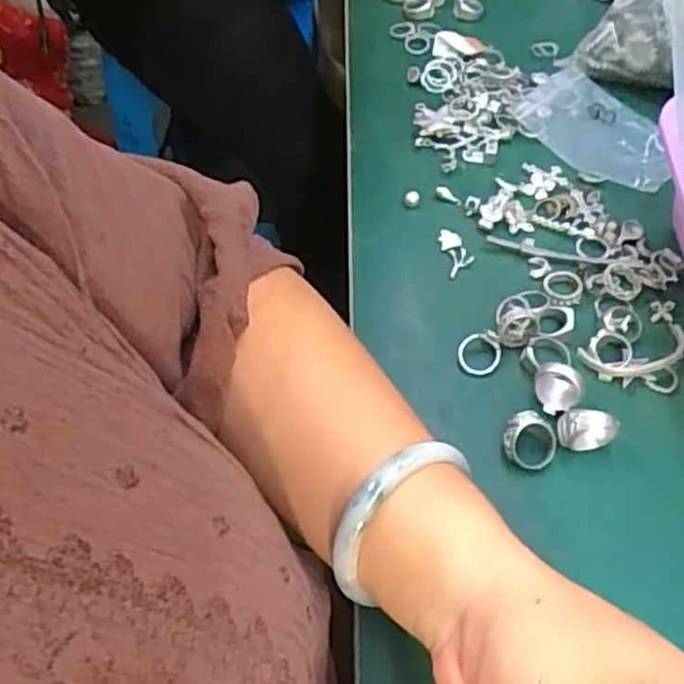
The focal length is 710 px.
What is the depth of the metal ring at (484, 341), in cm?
39.0
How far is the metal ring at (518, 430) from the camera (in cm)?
35.5
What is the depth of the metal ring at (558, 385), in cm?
36.6
